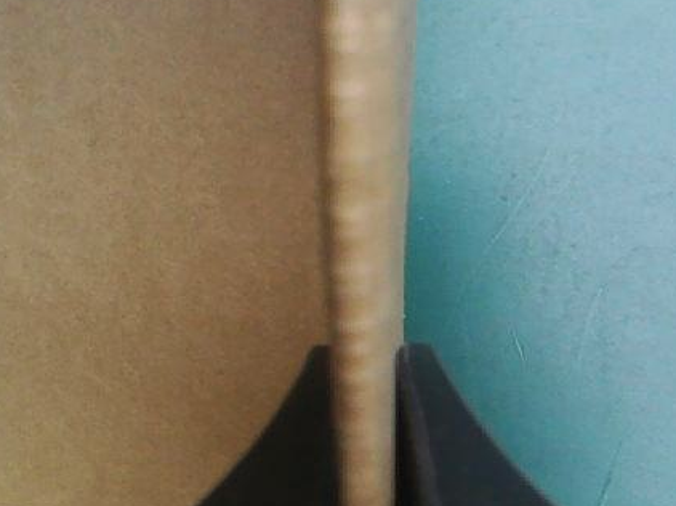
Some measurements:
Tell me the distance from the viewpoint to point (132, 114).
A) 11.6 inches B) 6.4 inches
B
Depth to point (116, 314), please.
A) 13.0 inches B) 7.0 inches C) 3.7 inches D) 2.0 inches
B
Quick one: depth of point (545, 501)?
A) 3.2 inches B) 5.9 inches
A
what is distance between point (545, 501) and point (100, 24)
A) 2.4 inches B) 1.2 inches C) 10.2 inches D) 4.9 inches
D
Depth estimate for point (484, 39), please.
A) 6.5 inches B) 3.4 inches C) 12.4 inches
C
